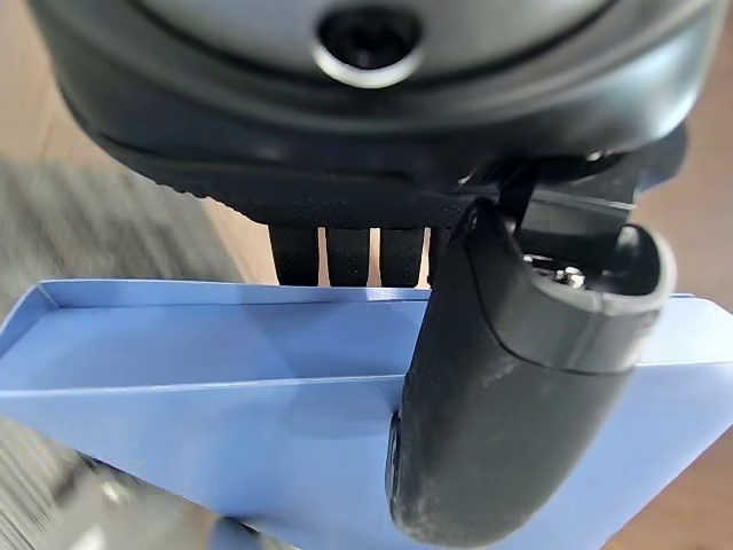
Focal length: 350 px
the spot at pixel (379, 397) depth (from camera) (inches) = 4.1
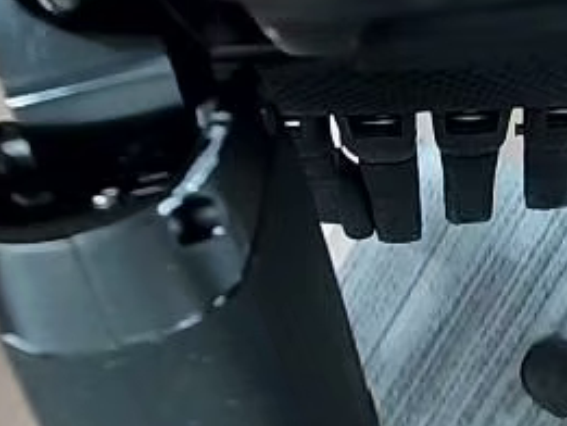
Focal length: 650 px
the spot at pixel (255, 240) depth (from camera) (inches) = 2.6
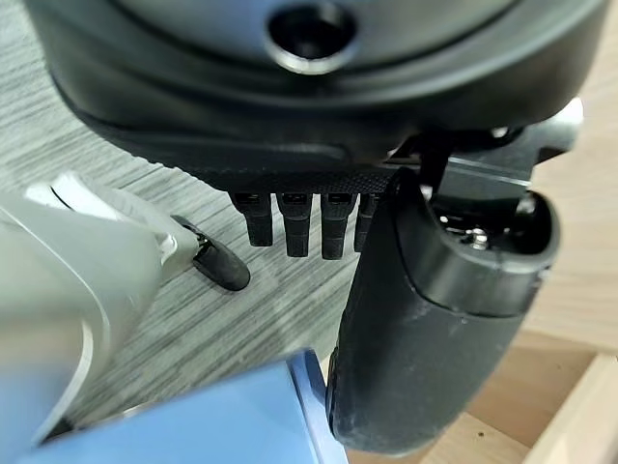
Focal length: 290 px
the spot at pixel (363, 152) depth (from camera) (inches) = 2.4
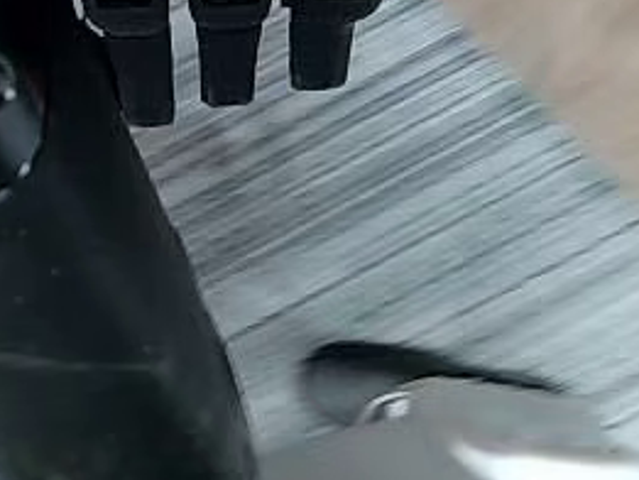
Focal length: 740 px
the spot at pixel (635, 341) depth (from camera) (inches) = 23.5
